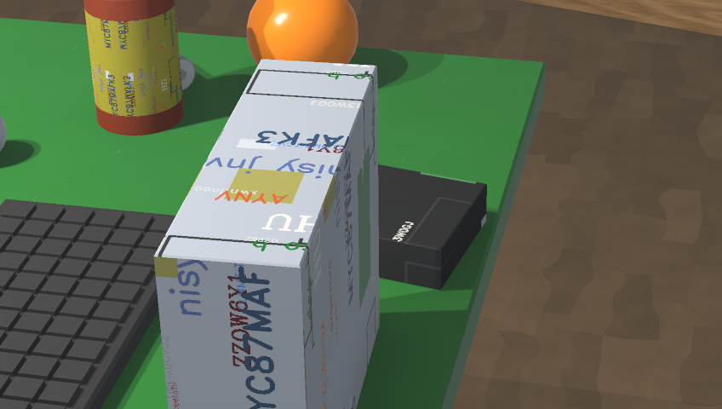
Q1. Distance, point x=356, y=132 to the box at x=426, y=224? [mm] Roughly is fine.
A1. 182

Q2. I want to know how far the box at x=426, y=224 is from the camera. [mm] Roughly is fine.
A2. 879

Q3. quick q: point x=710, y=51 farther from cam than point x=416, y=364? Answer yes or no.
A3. Yes

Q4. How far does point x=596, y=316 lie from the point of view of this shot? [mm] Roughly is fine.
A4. 2378

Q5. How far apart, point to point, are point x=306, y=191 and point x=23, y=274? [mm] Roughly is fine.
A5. 274

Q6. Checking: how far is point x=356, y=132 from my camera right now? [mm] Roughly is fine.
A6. 708

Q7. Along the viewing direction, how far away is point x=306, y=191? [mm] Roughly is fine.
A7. 646

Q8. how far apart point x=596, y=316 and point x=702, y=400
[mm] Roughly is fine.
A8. 254

